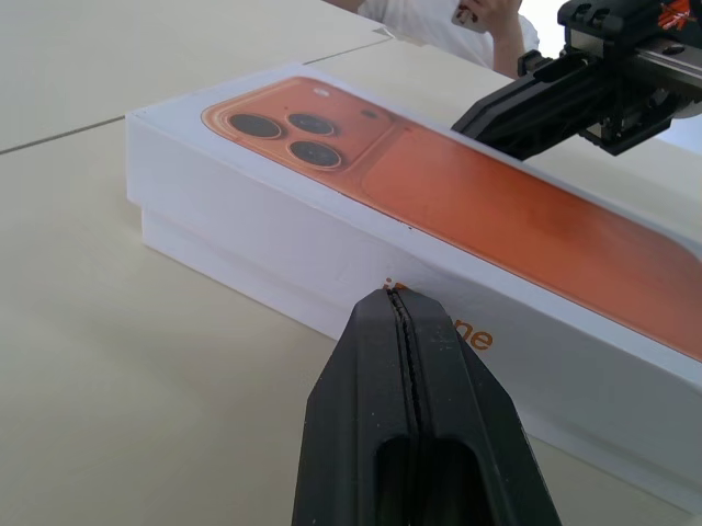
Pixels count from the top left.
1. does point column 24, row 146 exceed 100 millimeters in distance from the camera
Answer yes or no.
Yes.
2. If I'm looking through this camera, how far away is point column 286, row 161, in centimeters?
10.9 centimeters.
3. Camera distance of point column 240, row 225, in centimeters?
11.1 centimeters.
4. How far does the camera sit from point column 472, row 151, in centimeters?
16.0 centimeters.
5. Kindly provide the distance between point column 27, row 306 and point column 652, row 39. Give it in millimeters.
216 millimeters.
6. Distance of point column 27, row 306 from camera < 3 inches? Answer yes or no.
No.
